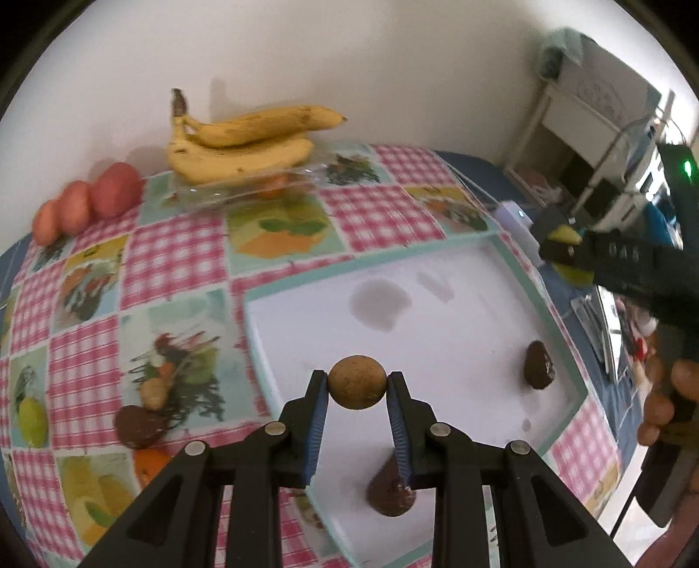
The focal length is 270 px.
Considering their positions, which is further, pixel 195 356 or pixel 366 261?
pixel 366 261

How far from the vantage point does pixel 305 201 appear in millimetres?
288

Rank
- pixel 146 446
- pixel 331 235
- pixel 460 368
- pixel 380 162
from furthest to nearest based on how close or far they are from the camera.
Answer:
pixel 380 162, pixel 331 235, pixel 460 368, pixel 146 446

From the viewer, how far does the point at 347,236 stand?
0.863ft

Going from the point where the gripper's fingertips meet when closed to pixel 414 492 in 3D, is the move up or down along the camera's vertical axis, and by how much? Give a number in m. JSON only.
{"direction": "down", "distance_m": 0.085}

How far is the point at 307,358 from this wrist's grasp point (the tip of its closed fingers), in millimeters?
75

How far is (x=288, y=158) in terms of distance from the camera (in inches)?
9.48

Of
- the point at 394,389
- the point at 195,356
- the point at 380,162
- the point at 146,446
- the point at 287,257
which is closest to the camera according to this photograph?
the point at 394,389

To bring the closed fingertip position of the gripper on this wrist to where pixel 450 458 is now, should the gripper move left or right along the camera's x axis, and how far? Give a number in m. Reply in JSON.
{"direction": "right", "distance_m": 0.026}

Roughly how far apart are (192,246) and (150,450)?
19.0 cm

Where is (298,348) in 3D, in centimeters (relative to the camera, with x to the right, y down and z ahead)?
(-4.2, 3.1, 19.9)

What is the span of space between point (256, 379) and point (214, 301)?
0.076 m

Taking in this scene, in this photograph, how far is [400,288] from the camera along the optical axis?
9.59 inches

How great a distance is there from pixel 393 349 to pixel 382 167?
0.928 ft

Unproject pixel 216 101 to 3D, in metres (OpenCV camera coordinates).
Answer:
(-0.186, -0.278, 0.246)

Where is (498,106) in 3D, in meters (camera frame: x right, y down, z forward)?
(0.298, -0.413, 0.377)

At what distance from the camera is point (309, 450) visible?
0.070 m

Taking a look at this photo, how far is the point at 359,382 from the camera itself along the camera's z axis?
0.348 feet

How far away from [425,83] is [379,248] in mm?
330

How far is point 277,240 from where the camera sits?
0.809ft

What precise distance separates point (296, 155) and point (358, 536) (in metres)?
0.345

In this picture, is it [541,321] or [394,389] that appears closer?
[394,389]

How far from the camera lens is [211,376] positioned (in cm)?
17.9

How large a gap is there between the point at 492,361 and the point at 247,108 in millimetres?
432

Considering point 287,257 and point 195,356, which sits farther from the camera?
point 287,257

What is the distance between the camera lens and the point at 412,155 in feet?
1.294

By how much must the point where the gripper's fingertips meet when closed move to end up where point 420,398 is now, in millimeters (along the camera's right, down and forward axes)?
(52, 37, 66)
